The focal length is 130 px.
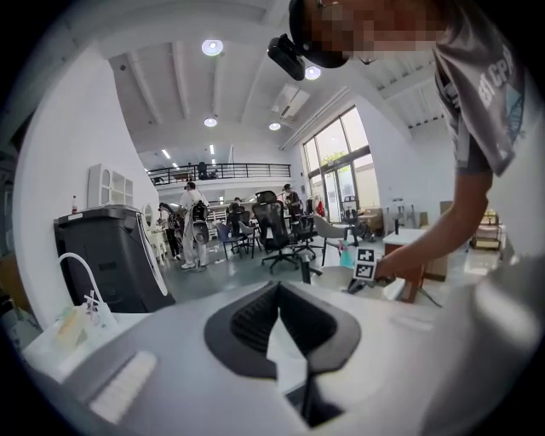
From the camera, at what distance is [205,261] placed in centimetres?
233.9

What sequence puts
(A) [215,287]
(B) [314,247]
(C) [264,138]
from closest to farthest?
1. (A) [215,287]
2. (B) [314,247]
3. (C) [264,138]

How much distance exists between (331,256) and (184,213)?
2.898 m

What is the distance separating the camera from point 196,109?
4.225m

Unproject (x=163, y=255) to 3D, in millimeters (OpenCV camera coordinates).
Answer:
(-3197, 1097, 2840)

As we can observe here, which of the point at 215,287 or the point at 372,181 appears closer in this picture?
the point at 215,287

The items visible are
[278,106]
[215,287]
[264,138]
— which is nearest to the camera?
[215,287]

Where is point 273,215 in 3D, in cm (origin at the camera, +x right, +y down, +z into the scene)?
(-3.2, -3.1, 178.1)

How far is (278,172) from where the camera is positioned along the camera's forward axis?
6.972m

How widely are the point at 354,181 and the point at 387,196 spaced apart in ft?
4.691

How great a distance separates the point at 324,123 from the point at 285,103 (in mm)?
1893

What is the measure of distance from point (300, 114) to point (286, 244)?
6090 mm

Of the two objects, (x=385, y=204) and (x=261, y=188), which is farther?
(x=261, y=188)

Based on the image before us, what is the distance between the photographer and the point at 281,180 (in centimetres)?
686.1

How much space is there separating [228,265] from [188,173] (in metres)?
5.267

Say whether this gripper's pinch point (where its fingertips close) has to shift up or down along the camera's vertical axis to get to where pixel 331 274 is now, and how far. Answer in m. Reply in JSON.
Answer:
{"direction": "down", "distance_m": 0.256}

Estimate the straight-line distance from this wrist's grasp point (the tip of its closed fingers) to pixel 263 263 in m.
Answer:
2.205

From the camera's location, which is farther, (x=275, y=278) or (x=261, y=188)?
(x=261, y=188)

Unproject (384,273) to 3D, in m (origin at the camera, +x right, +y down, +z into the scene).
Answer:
(0.328, 0.171, 0.299)

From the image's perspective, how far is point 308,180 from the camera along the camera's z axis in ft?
20.939

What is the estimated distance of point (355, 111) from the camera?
11.265 ft

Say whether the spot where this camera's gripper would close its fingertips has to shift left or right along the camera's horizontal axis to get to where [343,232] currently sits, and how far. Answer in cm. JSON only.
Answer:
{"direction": "right", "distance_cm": 69.9}

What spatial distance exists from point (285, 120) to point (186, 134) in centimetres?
495.6

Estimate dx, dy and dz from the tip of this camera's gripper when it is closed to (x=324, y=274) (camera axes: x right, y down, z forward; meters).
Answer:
(0.246, 0.252, 0.512)

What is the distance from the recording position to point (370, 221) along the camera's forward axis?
10.079 feet

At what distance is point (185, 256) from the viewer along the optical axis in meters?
2.212

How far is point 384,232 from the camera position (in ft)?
9.742
